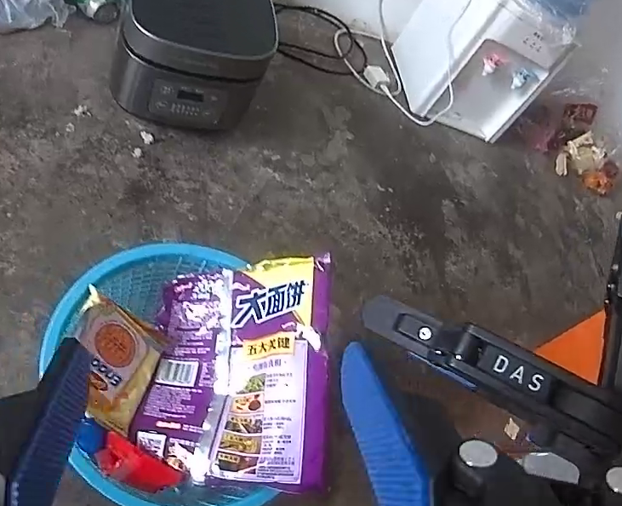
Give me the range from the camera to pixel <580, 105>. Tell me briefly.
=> From where the picture was taken, pixel <580, 105> is about 1.349 metres away.
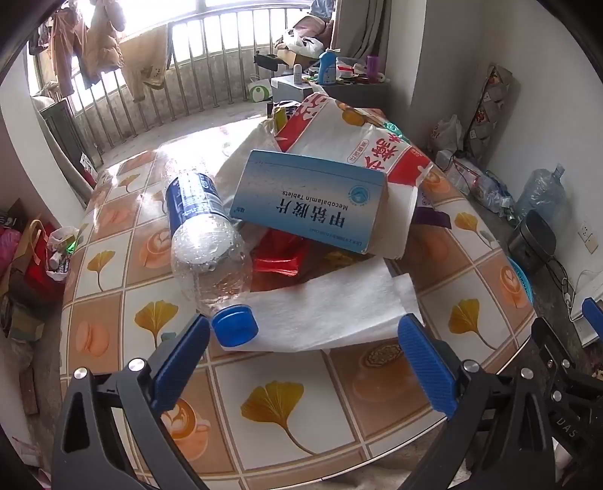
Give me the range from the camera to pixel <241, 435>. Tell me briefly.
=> From where the picture was taken, pixel <241, 435> is about 0.135 metres away.
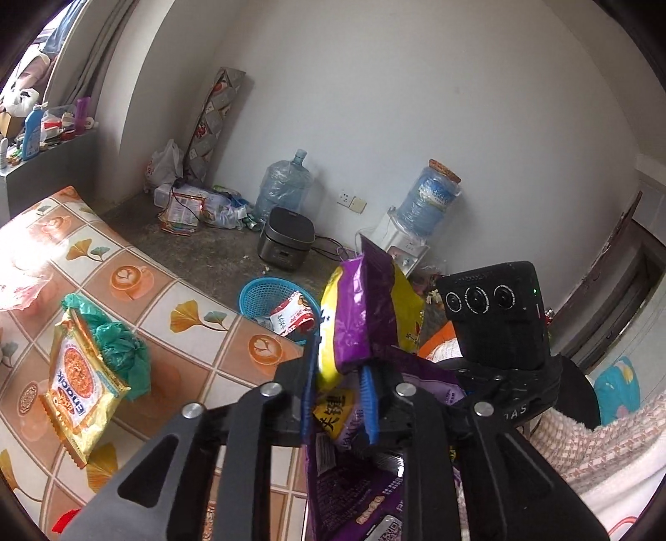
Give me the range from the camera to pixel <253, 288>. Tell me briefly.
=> From where the picture was taken, pixel <253, 288> is about 0.755 metres away.
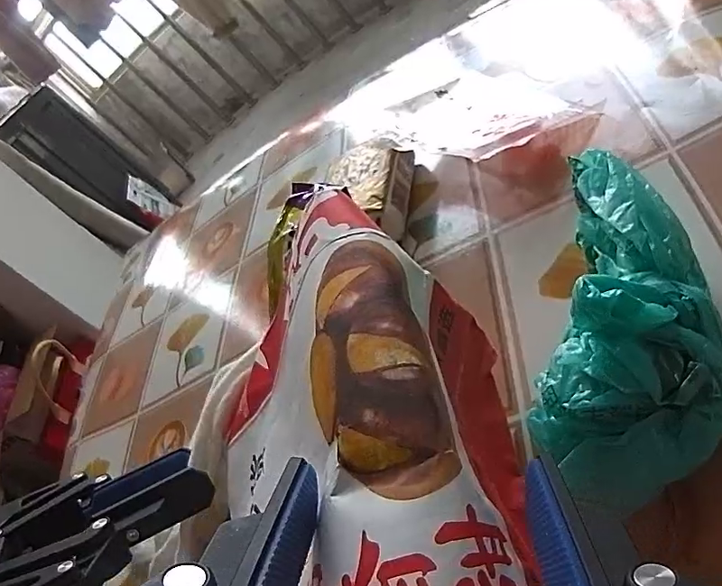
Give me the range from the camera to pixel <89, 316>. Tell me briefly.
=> From where the picture was taken, pixel <89, 316> is about 1.357 metres away.
